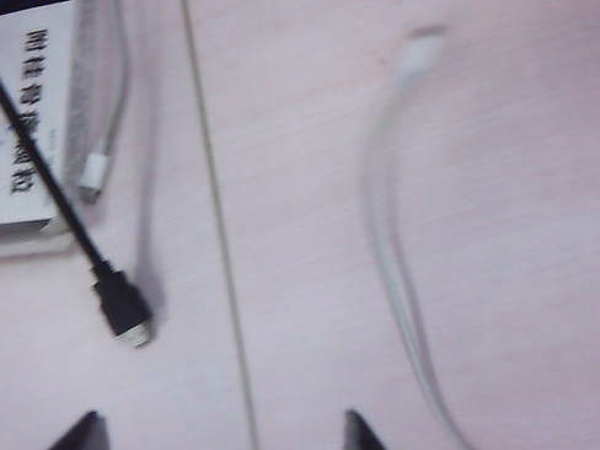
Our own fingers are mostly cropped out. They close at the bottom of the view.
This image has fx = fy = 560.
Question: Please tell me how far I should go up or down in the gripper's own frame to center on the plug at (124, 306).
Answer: down by 10.1 cm

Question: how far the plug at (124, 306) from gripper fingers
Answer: 19.8 cm

